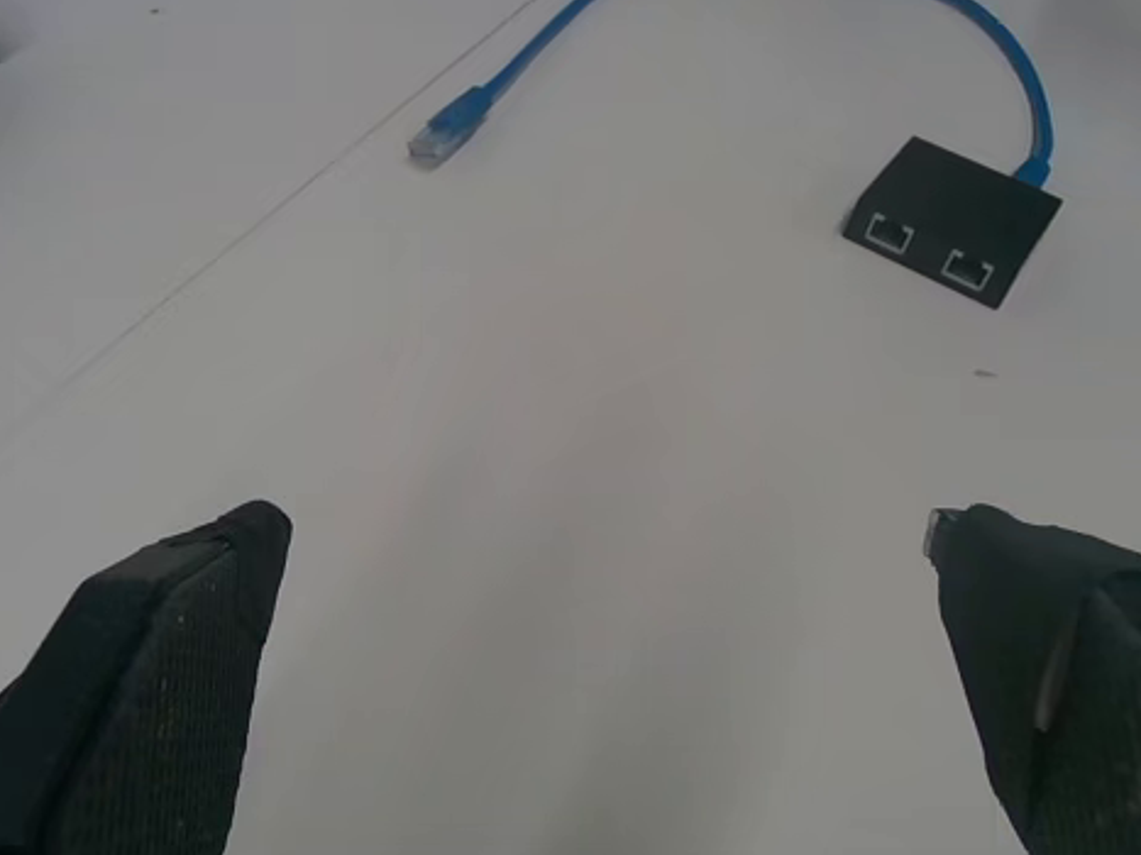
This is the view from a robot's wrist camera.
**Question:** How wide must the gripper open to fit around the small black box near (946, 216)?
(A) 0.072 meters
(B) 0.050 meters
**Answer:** B

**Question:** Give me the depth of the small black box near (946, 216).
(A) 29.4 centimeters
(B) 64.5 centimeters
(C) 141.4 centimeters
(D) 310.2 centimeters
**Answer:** A

